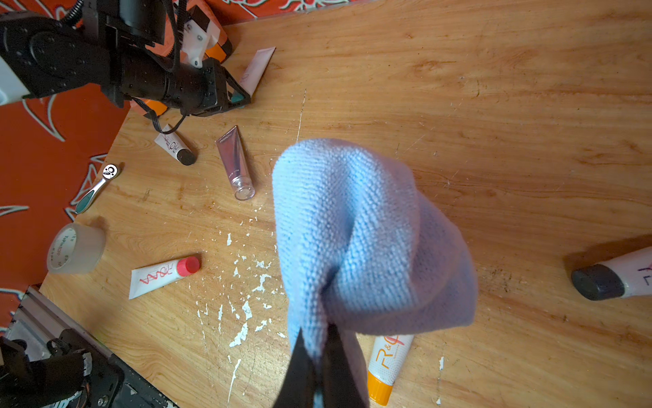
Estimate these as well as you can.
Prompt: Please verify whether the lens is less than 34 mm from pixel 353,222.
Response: no

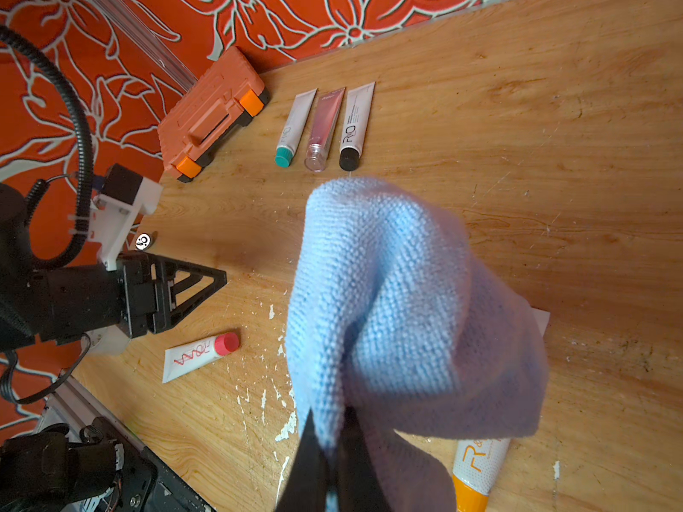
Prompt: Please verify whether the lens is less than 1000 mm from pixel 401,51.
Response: yes

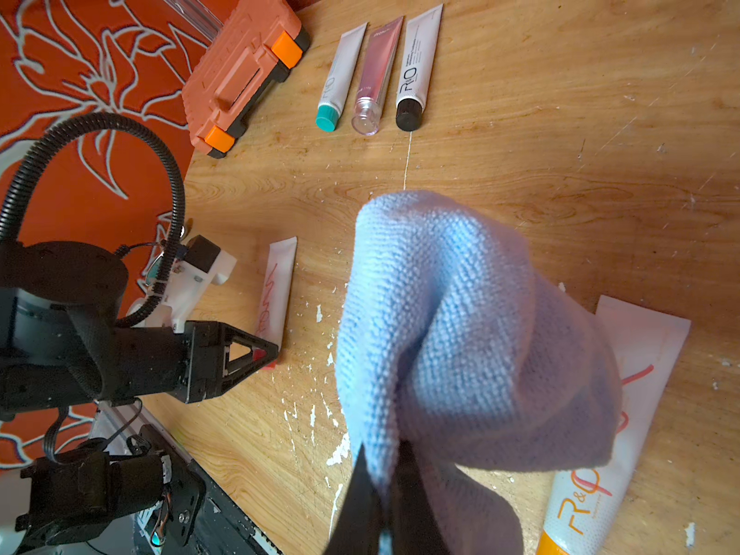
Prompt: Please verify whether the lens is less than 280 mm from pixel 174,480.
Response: no

